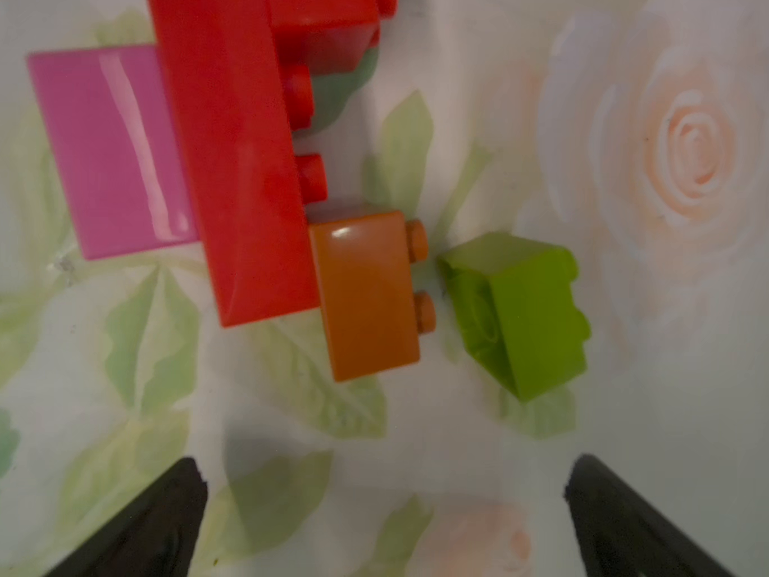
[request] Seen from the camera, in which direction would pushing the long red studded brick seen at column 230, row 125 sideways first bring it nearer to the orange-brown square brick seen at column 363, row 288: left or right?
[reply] Right.
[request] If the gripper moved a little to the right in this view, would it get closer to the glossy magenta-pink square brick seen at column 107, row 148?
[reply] No.
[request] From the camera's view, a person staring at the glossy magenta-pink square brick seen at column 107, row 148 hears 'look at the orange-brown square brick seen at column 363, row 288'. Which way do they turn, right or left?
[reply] Right.
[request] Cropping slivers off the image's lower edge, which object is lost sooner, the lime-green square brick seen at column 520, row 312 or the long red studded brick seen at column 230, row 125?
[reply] The lime-green square brick.
